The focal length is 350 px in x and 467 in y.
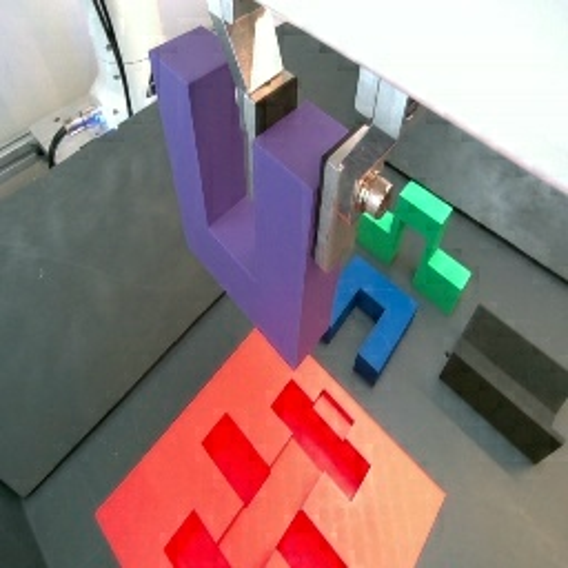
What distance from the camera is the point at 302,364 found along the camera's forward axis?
0.383 metres

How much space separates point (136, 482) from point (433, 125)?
0.594 meters

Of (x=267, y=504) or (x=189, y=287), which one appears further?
(x=189, y=287)

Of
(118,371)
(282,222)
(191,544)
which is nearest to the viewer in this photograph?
(282,222)

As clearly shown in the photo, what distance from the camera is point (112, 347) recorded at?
40.8 cm

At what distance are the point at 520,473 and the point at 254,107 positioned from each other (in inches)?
16.70

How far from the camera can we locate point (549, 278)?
1.675 feet

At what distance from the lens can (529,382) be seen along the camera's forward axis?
0.417 metres

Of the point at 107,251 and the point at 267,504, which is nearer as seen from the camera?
the point at 267,504

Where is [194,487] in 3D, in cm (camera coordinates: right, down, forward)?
(-7.8, 14.1, 32.3)

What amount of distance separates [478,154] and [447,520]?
42.4 cm

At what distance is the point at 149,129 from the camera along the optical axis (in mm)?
425

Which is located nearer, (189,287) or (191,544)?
(191,544)

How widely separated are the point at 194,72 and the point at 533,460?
0.450 metres

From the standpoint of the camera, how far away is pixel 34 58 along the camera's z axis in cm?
66.2

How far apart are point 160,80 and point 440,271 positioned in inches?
15.79

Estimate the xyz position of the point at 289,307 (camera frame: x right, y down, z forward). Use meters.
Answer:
(0.006, 0.008, 0.175)

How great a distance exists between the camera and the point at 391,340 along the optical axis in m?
0.426

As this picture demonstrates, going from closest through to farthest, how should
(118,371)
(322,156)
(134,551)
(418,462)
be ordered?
(322,156) → (134,551) → (418,462) → (118,371)

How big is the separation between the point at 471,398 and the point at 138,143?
1.508 feet

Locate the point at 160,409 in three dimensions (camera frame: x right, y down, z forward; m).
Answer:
(-0.140, 0.111, 0.416)

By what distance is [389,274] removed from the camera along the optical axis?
516 mm

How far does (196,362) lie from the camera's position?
1.467ft
